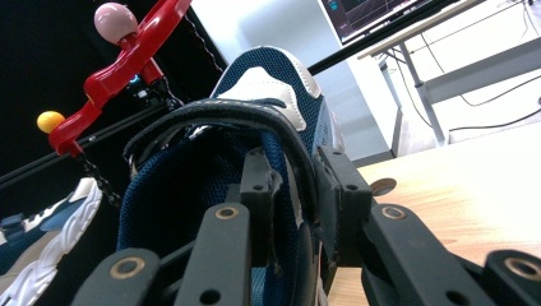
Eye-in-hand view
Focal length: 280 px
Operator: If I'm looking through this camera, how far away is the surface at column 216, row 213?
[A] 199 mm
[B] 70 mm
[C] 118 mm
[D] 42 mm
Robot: B
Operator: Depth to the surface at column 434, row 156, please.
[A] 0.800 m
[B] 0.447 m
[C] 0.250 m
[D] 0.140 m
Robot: B
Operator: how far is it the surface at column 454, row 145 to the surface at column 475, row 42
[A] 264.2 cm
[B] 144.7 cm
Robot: B
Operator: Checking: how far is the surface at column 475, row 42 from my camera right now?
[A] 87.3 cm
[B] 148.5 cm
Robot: B
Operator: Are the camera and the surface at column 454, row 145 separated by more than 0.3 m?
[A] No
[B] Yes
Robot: B
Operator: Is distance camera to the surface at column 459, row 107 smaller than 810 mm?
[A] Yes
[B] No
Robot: B
